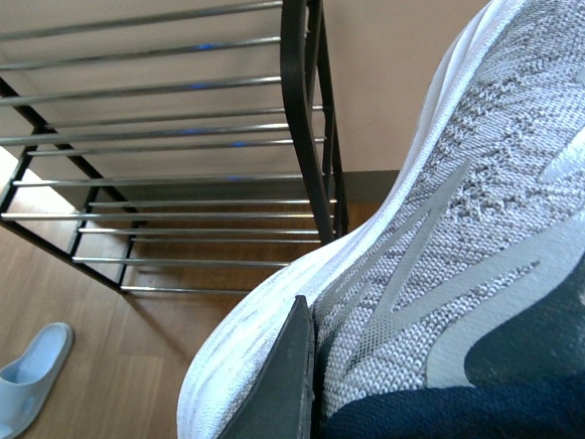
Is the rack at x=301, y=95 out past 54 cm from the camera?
Nope.
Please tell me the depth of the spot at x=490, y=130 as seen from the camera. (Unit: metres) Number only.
0.09
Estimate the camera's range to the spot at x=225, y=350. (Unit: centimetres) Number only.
11
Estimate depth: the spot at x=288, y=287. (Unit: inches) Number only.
5
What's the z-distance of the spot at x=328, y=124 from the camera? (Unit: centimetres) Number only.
45
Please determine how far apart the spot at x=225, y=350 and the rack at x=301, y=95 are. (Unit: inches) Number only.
9
